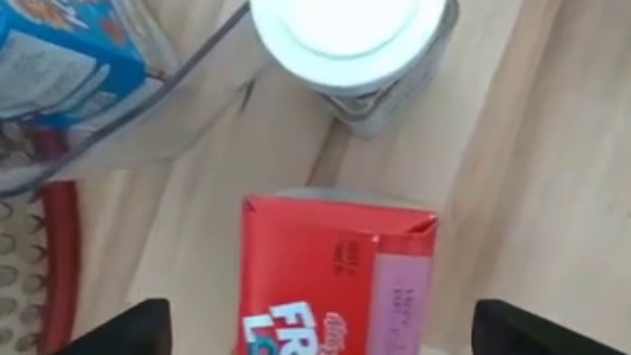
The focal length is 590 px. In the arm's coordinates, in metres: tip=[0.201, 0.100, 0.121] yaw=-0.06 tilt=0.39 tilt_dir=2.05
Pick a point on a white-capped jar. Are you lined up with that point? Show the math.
White-capped jar: at (354, 6)
Spot straight below the gripper: (334, 318)
Offset right in the image ≈ 0.003 m
Offset up in the image ≈ 0.068 m
Image right, in the arm's axes = (cos(yaw), sin(yaw)) = (cos(-0.06), sin(-0.06)) = (0.998, -0.060)
Image up, in the arm's axes = (-sin(yaw), cos(yaw)) = (0.060, 0.998)
Move = offset right × image right + offset up × image up = 0.003 × (0.998, -0.060) + 0.068 × (0.060, 0.998) = (0.007, 0.068) m
New position = tip + move = (0.201, 0.100) + (0.007, 0.068) = (0.208, 0.168) m
Distance to move = √(0.007² + 0.068²) = 0.068 m
Lined up (within 0.02 m)? 0.068 ≥ 0.02, so no
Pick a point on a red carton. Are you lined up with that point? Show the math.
Red carton: at (338, 256)
Spot straight below the gripper: (334, 318)
Offset right in the image ≈ 0.000 m
Offset up in the image ≈ 0.013 m
Image right, in the arm's axes = (cos(yaw), sin(yaw)) = (cos(-0.06), sin(-0.06)) = (0.998, -0.060)
Image up, in the arm's axes = (-sin(yaw), cos(yaw)) = (0.060, 0.998)
Move = offset right × image right + offset up × image up = 0.000 × (0.998, -0.060) + 0.013 × (0.060, 0.998) = (0.001, 0.013) m
New position = tip + move = (0.201, 0.100) + (0.001, 0.013) = (0.202, 0.113) m
Distance to move = √(0.001² + 0.013²) = 0.013 m
Lined up (within 0.02 m)? 0.013 < 0.02, so yes
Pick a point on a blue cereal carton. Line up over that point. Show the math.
Blue cereal carton: at (0, 26)
Spot straight below the gripper: (334, 318)
Offset right in the image ≈ -0.074 m
Offset up in the image ≈ 0.064 m
Image right, in the arm's axes = (cos(yaw), sin(yaw)) = (cos(-0.06), sin(-0.06)) = (0.998, -0.060)
Image up, in the arm's axes = (-sin(yaw), cos(yaw)) = (0.060, 0.998)
Move = offset right × image right + offset up × image up = -0.074 × (0.998, -0.060) + 0.064 × (0.060, 0.998) = (-0.070, 0.068) m
New position = tip + move = (0.201, 0.100) + (-0.070, 0.068) = (0.131, 0.168) m
Distance to move = √((-0.070)² + 0.068²) = 0.098 m
Lined up already (within 0.02 m)? 0.098 ≥ 0.02, so no
